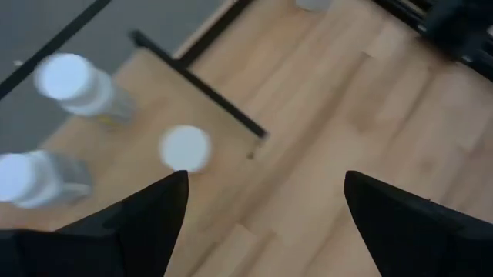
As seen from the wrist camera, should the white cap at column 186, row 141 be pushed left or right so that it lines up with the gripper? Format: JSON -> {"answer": "right"}
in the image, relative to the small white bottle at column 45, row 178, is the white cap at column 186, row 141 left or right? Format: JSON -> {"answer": "right"}
